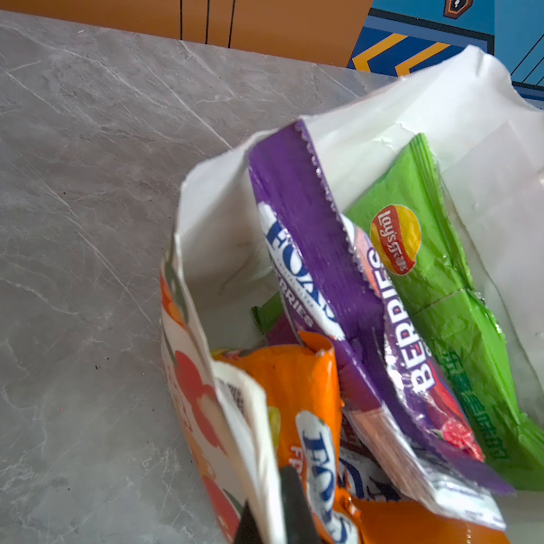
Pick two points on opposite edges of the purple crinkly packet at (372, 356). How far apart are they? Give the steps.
Real span ≈ 11.8 cm
Edge pixels: (253, 147), (457, 504)
Span in pixels = sqrt((457 - 253)^2 + (504 - 147)^2) = 411 px
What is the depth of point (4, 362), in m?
0.303
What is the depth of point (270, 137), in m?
0.103
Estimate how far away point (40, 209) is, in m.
0.365
